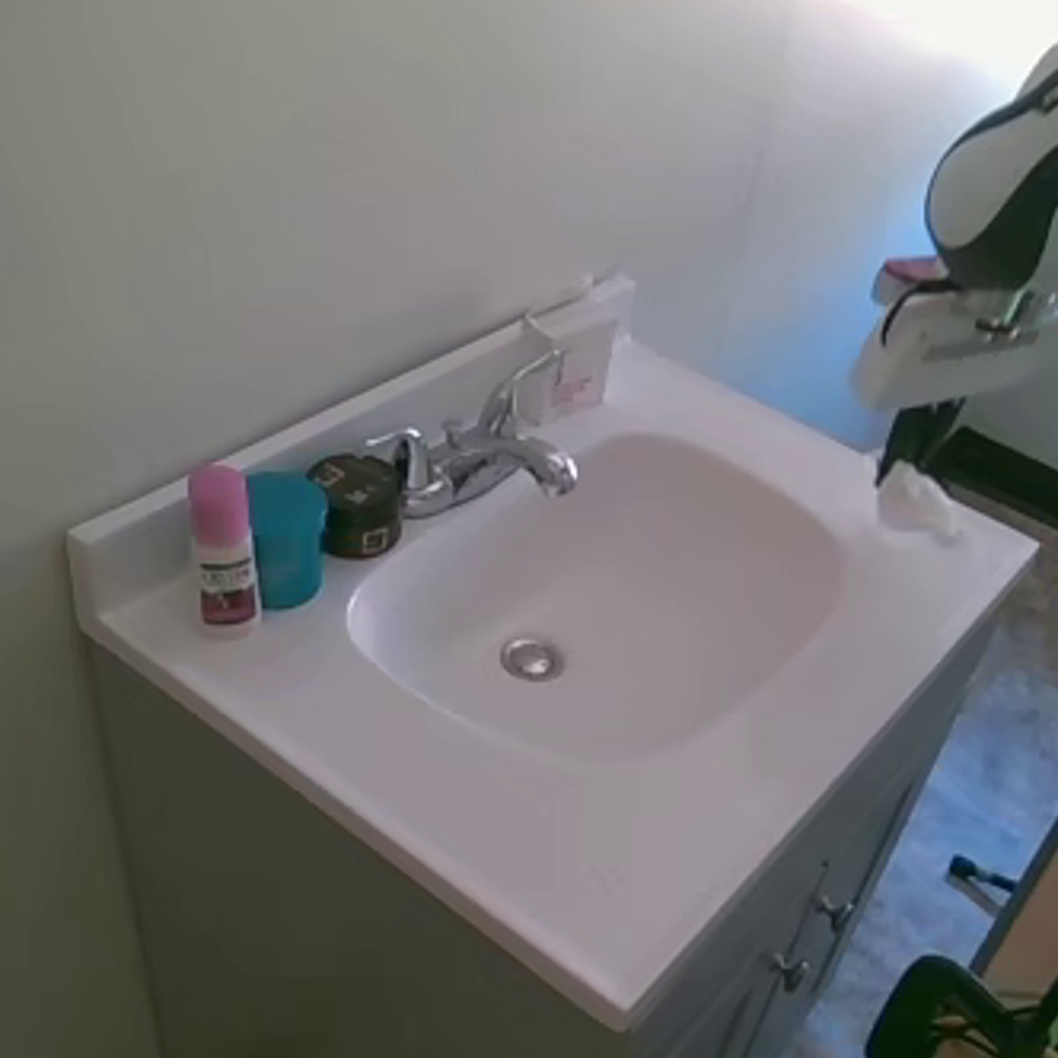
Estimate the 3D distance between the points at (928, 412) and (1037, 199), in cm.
26.1
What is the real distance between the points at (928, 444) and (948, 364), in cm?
8.9
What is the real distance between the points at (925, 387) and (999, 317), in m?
0.069
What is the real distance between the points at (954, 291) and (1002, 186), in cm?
16.2
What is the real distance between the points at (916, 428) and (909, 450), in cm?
2.1
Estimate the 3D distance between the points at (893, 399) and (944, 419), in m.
0.094
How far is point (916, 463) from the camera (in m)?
0.994
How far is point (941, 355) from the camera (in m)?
0.899
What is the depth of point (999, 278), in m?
0.741
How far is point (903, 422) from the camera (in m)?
0.971
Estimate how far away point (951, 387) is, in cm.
93.1
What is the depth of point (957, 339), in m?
0.897
